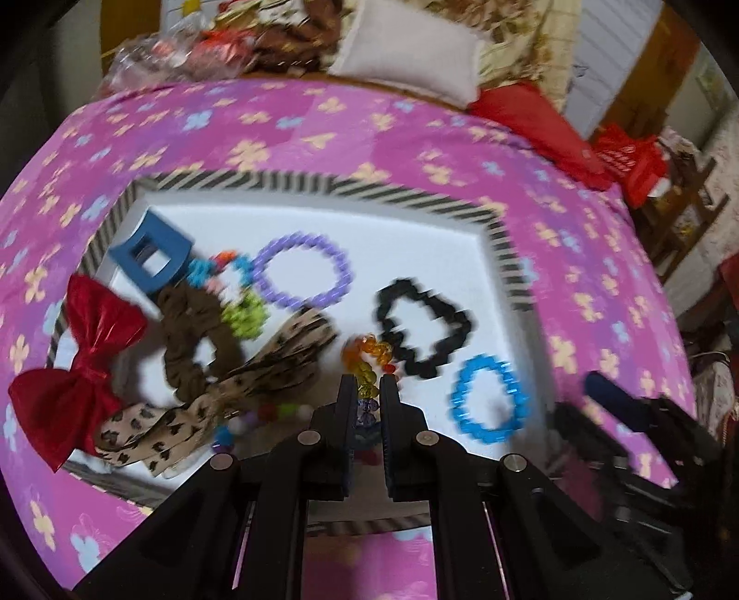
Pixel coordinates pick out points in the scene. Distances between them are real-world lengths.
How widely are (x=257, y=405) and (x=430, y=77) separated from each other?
79.7 cm

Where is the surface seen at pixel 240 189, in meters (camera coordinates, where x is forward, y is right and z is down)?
(0.199, -0.105, -0.098)

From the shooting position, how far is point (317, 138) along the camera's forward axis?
0.271 meters

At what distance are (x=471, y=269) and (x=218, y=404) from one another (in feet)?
0.711

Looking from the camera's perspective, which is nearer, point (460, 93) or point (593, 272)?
point (593, 272)

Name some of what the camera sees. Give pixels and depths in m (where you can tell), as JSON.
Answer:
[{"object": "red bow", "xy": [79, 365]}, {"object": "leopard-print bow", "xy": [222, 393], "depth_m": 0.128}, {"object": "black scrunchie", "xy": [423, 327], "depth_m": 0.197}, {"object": "blue bead bracelet", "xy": [490, 399]}, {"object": "brown scrunchie", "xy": [194, 342]}, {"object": "purple bead bracelet", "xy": [300, 272]}]

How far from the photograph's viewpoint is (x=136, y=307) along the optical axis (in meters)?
0.118

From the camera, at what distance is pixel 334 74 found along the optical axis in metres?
0.532

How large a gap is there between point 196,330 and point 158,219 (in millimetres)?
95

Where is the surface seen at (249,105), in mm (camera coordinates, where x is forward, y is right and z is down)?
(322, -184, -314)

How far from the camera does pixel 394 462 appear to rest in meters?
0.071

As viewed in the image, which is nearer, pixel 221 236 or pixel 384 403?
pixel 384 403

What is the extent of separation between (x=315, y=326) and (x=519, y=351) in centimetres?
15.3

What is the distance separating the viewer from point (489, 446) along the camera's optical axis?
0.165 meters

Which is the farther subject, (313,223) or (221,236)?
(313,223)

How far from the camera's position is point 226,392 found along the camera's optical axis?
0.421 ft

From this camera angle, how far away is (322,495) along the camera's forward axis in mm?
66

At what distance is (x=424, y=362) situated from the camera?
0.176 meters
